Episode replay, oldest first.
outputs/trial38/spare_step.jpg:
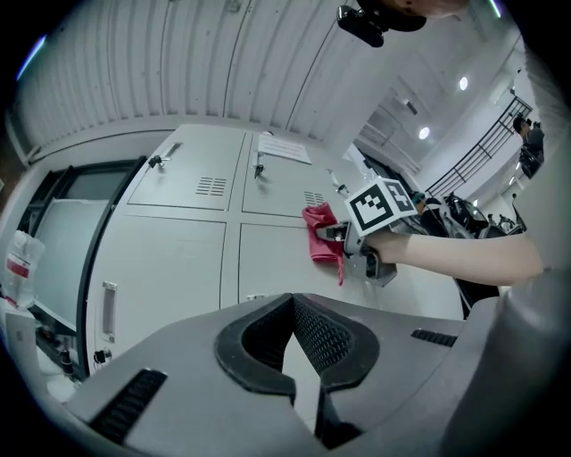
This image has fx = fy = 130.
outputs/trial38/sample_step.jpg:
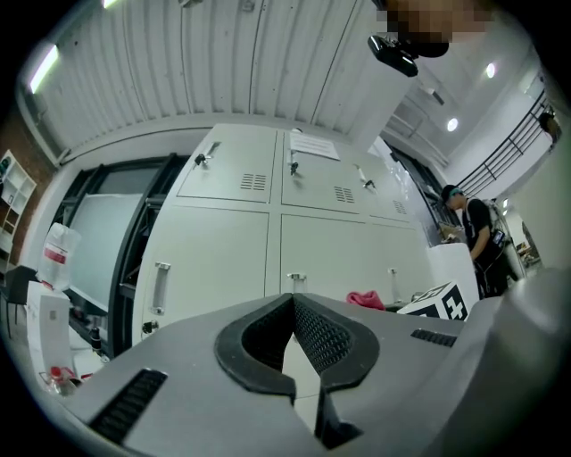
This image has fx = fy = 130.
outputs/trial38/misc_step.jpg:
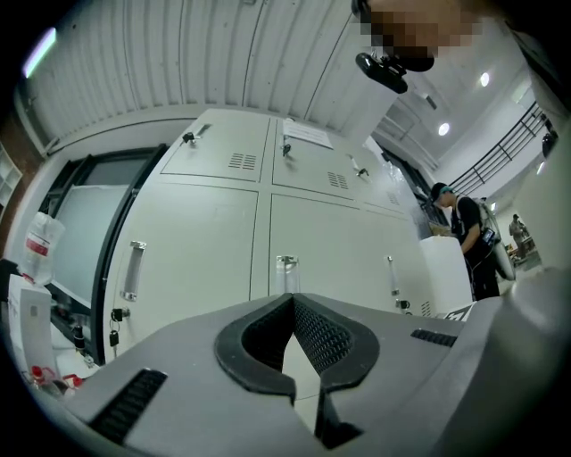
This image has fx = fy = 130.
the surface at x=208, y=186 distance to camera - 10.7 inches.
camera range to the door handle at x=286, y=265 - 9.6 inches.
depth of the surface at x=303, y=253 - 10.3 inches.
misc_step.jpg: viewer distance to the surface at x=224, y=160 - 12.5 inches.
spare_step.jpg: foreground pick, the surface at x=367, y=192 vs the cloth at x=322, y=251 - The surface at x=367, y=192.
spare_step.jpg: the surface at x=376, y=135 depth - 128.9 inches.
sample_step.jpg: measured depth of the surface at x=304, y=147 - 19.7 inches.
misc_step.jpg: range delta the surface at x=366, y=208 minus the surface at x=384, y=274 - 3.5 inches.
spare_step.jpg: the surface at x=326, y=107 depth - 46.3 inches.
